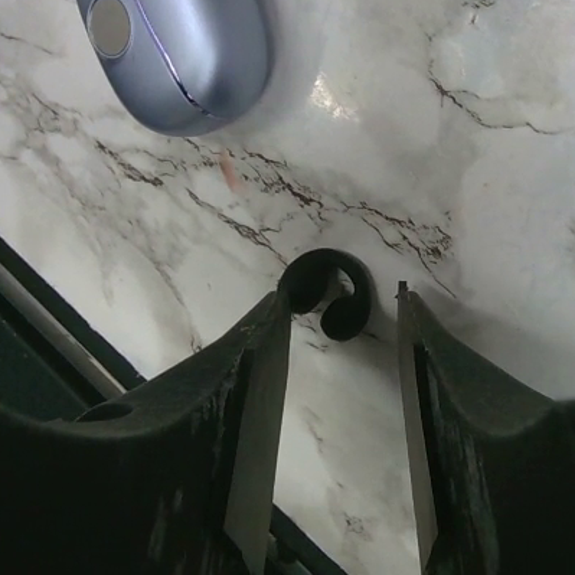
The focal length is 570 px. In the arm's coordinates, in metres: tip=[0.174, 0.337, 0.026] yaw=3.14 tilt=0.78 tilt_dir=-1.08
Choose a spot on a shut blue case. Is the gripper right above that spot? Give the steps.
Shut blue case: pixel (170, 7)
Where the gripper would land: (359, 296)
Error right in the picture ≈ -0.036 m
Error up in the picture ≈ 0.075 m
Picture right, in the arm's axes = (cos(yaw), sin(yaw)) = (cos(3.14), sin(3.14)) = (-1.000, 0.002)
Picture up, in the arm's axes = (-sin(yaw), cos(yaw)) = (-0.002, -1.000)
Move = error right · picture right + error up · picture up = -0.036 · (-1.000, 0.002) + 0.075 · (-0.002, -1.000) = (0.036, -0.075) m
Target = tip + move = (0.174, 0.337) + (0.036, -0.075) = (0.210, 0.262) m
Distance to move = √(0.036² + (-0.075)²) = 0.083 m
Lined up (within 0.02 m)? 0.083 ≥ 0.02, so no
